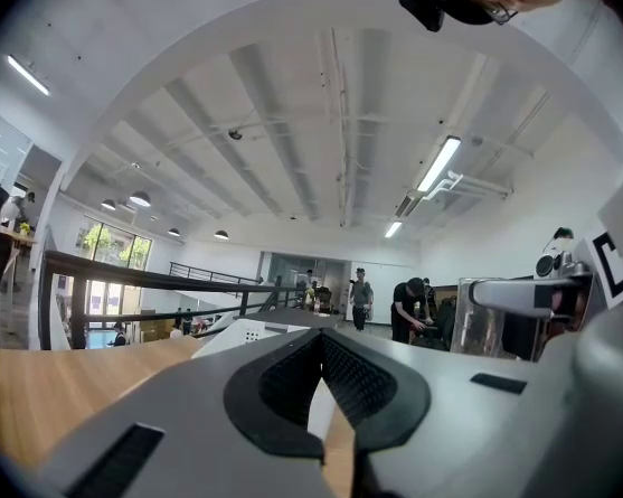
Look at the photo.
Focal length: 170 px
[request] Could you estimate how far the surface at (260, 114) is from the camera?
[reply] Its depth is about 215 cm.
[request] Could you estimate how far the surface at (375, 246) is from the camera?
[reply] Its depth is about 557 cm.
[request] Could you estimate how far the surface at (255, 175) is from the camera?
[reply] Its depth is about 422 cm.
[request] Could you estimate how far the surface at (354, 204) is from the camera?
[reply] Its depth is about 450 cm.
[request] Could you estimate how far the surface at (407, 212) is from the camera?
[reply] Its depth is about 313 cm.
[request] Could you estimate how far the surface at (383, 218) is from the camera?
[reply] Its depth is about 483 cm.
